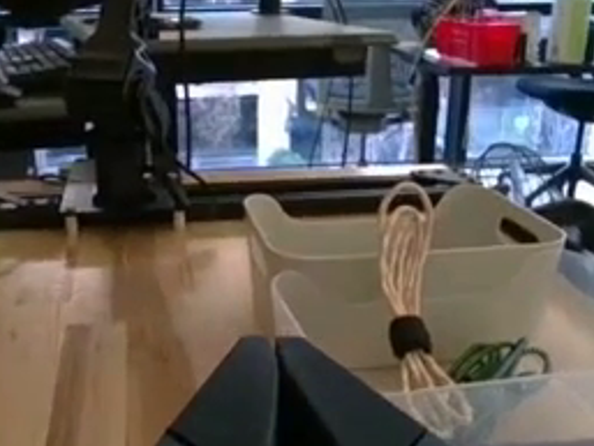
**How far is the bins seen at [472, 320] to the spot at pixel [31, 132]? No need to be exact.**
I'd say 70 centimeters.

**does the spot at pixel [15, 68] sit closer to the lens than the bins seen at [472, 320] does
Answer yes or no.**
No

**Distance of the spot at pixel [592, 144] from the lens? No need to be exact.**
Approximately 404 centimeters.

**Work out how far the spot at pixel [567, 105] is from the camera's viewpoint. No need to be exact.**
316 centimeters.

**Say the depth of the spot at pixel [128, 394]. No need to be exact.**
About 45 centimeters.

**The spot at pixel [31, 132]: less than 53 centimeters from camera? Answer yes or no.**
No

